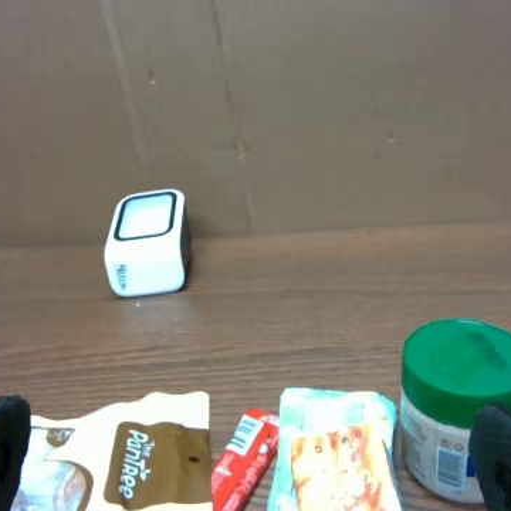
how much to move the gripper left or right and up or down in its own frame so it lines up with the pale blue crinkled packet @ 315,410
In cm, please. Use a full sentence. The alignment correction needed for the pale blue crinkled packet @ 315,410 in the gripper frame is 4.1 centimeters right and 15.2 centimeters down.
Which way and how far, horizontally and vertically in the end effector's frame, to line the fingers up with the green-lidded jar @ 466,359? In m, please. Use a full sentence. To center the green-lidded jar @ 466,359 on the tool axis, the gripper moves 0.115 meters right and 0.084 meters down.
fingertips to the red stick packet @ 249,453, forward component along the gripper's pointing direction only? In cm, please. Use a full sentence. Depth-wise, along the approach, the red stick packet @ 249,453 lies in front of the fingers by 15.1 centimeters.
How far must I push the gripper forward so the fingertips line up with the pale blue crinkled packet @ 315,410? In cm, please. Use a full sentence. Along where the gripper points, the separation between its tips and the pale blue crinkled packet @ 315,410 is 16.5 centimeters.
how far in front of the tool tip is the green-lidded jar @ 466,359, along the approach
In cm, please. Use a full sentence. For the fingertips to be even with the green-lidded jar @ 466,359, the arm must advance 13.1 centimeters.
